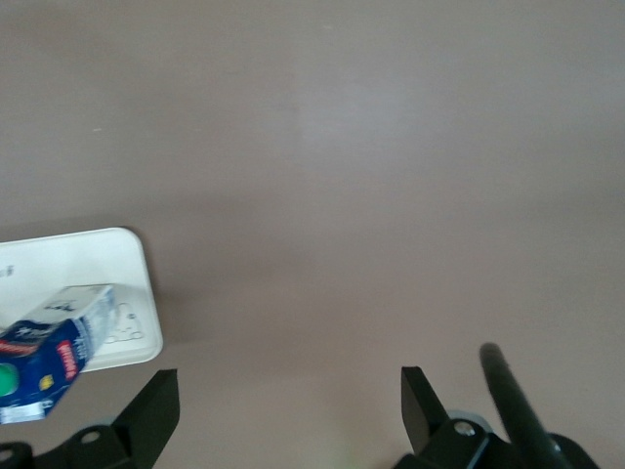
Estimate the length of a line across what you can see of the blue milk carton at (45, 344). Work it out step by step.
Actual span ≈ 9.6 cm
Edges: (16, 322), (79, 371)
Apparent span = √((79 - 16)² + (371 - 322)²) = 80 px
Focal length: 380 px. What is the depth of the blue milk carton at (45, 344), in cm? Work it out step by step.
Distance = focal length · actual span / apparent span = 380 · 9.6 / 80 = 45.6 cm
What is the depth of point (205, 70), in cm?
53.2
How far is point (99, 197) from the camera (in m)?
0.552
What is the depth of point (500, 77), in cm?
58.2
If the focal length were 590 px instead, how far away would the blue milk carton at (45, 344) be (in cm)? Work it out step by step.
Distance = focal length · actual span / apparent span = 590 · 9.6 / 80 = 70.8 cm
